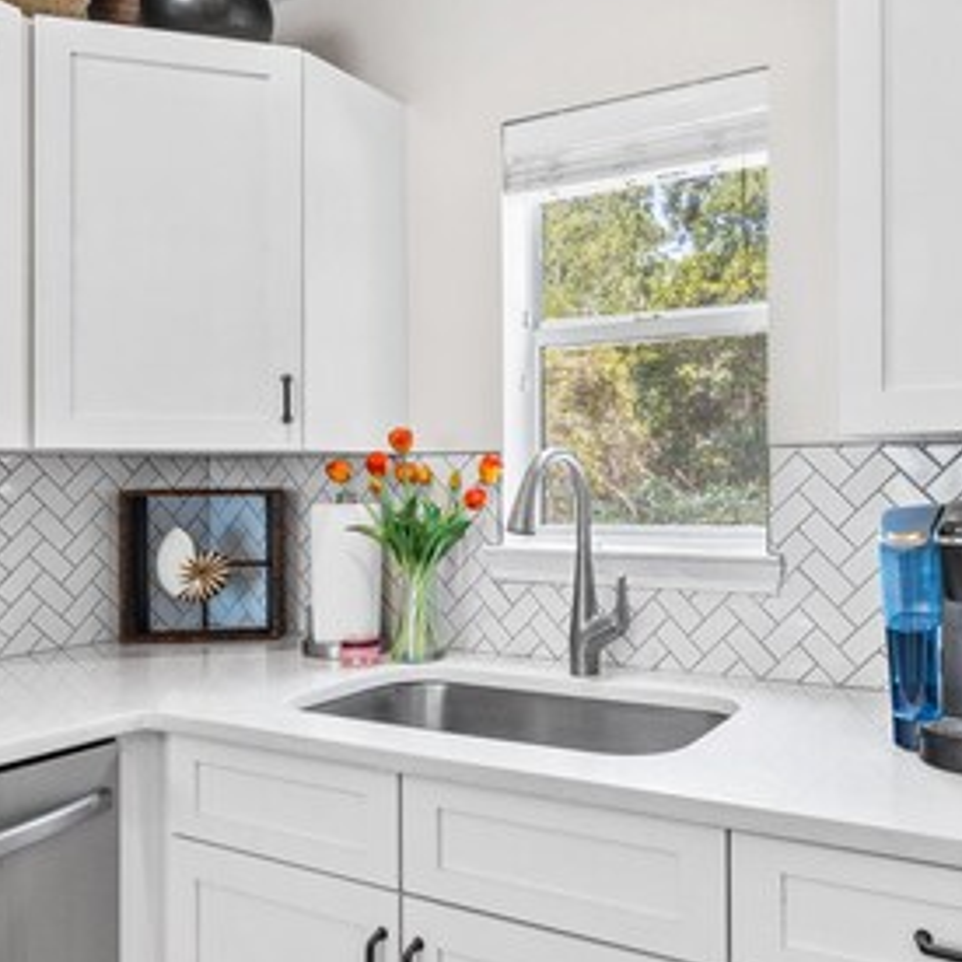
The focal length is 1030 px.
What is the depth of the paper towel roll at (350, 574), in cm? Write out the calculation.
Opposite edges: (346, 501), (343, 645)
Real size ≈ 30.4 cm
Size in the image = √((346 - 343)² + (645 - 501)²) = 144 px
Distance from the camera = focal length × real size / size in the image = 1030 × 30.4 / 144 = 217.4 cm
